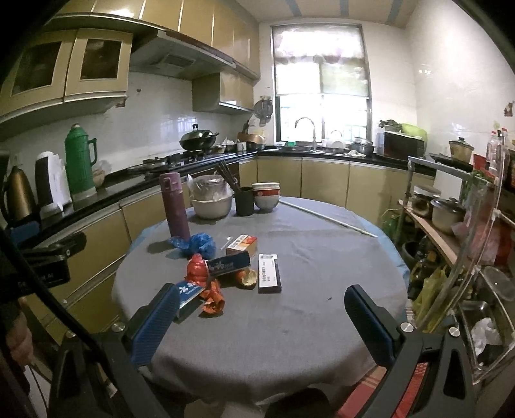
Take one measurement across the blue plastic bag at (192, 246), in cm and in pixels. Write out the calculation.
Real size ≈ 5.8 cm
Endpoints: (191, 256), (194, 234)
Size in the image = √((194 - 191)² + (256 - 234)²) = 22 px
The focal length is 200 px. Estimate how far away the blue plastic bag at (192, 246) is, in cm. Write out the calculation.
Distance from the camera = focal length · real size / size in the image = 200 · 5.8 / 22 = 52.7 cm
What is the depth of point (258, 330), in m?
0.311
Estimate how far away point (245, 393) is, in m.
0.219
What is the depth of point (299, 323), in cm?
32.0
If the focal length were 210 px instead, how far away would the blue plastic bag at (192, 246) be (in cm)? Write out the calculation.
Distance from the camera = focal length · real size / size in the image = 210 · 5.8 / 22 = 55.4 cm
